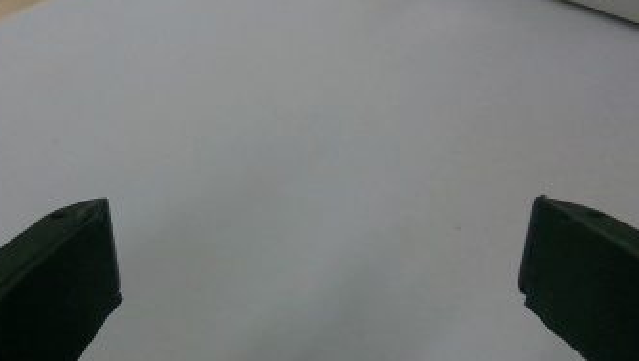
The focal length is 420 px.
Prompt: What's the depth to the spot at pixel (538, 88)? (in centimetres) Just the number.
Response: 26.4

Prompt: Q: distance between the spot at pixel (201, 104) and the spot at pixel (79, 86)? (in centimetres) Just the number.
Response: 8.5

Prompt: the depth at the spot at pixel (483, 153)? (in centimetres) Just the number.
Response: 23.2

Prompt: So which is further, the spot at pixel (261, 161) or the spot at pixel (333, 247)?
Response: spot at pixel (261, 161)

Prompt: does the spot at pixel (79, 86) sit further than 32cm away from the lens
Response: no

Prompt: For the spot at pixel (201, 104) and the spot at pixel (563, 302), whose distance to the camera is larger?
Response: spot at pixel (201, 104)

